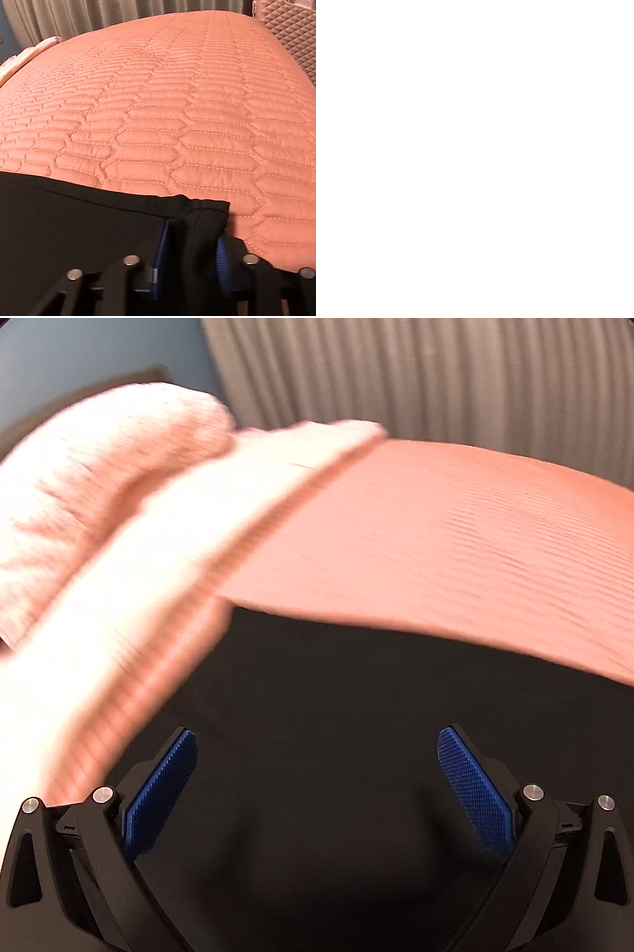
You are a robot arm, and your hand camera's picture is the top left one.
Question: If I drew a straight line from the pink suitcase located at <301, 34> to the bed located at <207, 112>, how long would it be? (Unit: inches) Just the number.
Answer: 36.3

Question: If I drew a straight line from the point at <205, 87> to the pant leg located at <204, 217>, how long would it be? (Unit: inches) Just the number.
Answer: 5.6

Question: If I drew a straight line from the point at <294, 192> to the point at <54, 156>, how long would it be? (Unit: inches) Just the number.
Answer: 7.9

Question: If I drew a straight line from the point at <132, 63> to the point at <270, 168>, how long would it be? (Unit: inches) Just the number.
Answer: 9.8

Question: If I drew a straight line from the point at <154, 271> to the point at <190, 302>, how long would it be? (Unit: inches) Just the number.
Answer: 1.3

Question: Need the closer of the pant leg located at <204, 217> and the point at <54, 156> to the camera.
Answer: pant leg located at <204, 217>

